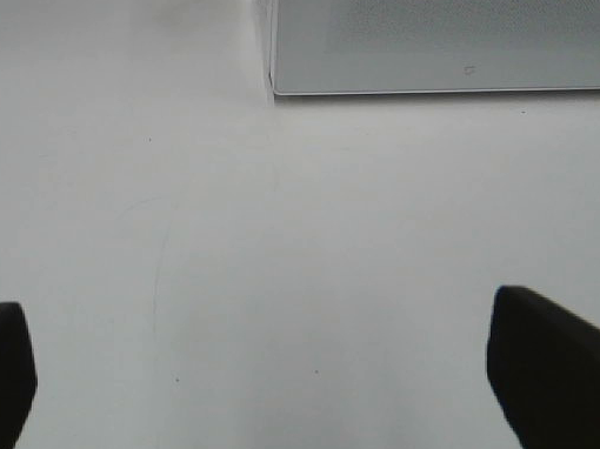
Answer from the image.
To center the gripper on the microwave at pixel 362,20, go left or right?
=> right
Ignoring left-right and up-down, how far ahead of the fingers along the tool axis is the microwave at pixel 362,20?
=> 404 millimetres
